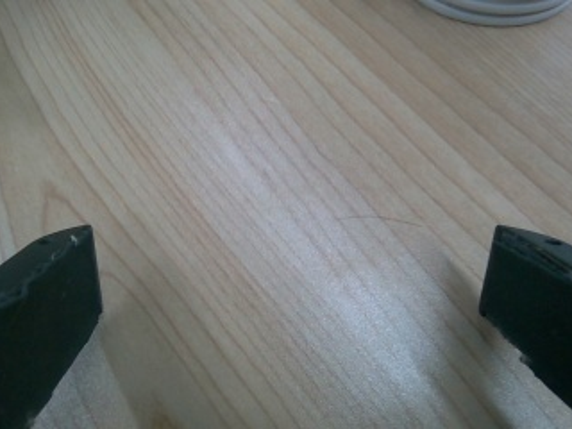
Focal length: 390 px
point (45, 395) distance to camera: 2.5 inches
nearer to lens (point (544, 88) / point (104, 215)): Point (104, 215)
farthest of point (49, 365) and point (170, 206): Point (170, 206)
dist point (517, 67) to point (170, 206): 5.0 inches
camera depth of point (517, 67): 5.5 inches
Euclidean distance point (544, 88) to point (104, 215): 5.8 inches
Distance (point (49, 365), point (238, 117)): 3.5 inches
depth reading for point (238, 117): 4.9 inches
